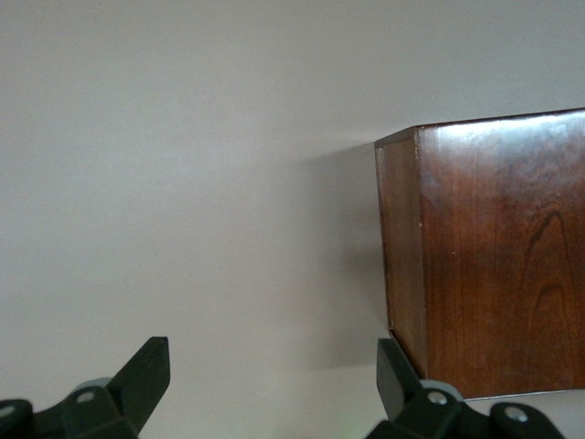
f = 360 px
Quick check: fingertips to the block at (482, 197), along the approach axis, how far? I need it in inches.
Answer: 9.9
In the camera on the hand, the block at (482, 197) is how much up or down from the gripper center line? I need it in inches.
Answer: up 2.8
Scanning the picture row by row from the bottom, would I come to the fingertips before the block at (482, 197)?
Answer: yes
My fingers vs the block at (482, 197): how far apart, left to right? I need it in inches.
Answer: right 8.9
